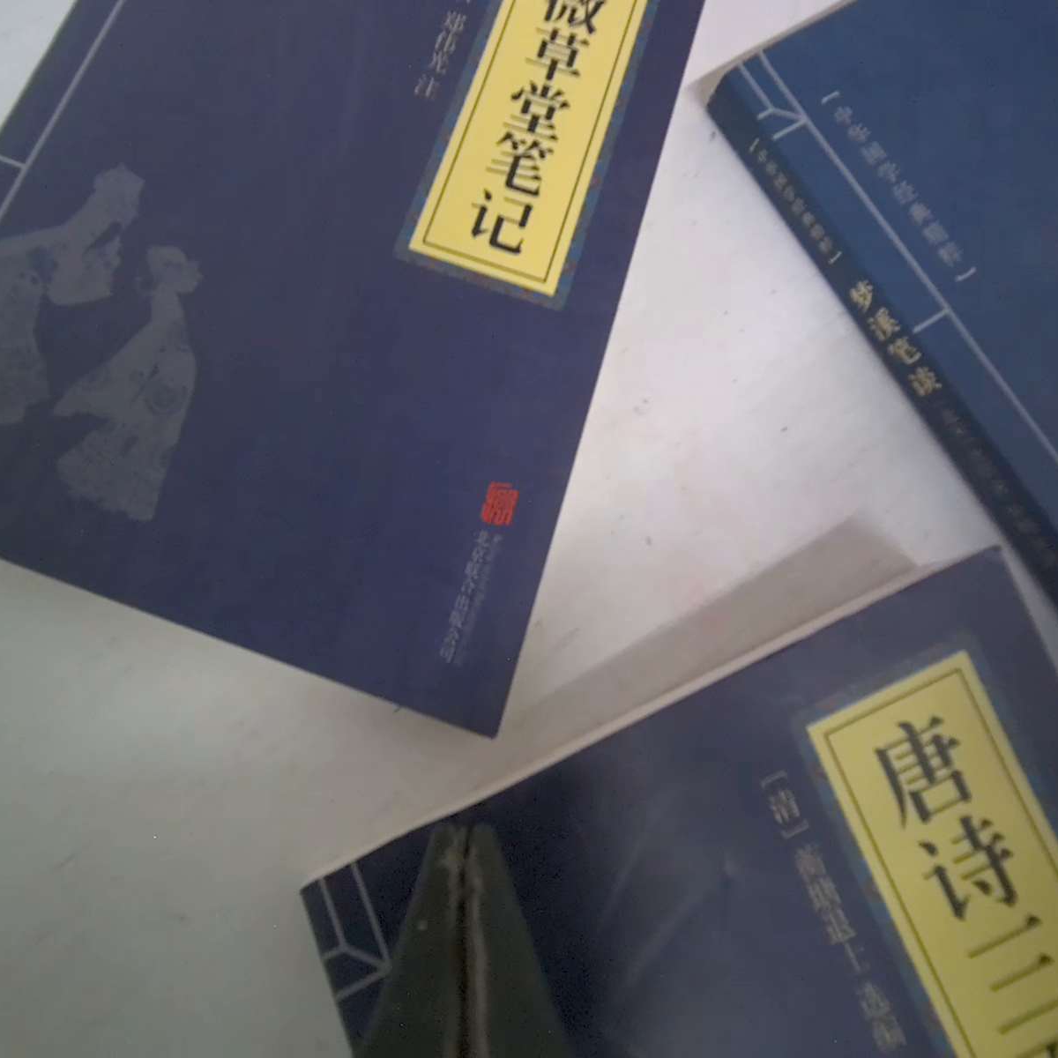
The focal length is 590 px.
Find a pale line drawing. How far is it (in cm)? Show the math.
Position in the image: (138, 391)
Edges: (91, 501), (172, 246)
Size in pixels = √((172 - 91)² + (501 - 246)²) = 268 px
True size ≈ 4.8 cm
Depth = focal length · true size / size in pixels = 590 · 4.8 / 268 = 10.6 cm
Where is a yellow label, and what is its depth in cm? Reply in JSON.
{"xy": [1009, 945], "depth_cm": 9.2}
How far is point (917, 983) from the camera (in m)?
0.09
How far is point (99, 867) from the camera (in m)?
0.10
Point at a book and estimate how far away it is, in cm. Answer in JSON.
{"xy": [227, 380], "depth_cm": 10.9}
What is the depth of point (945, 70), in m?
0.12
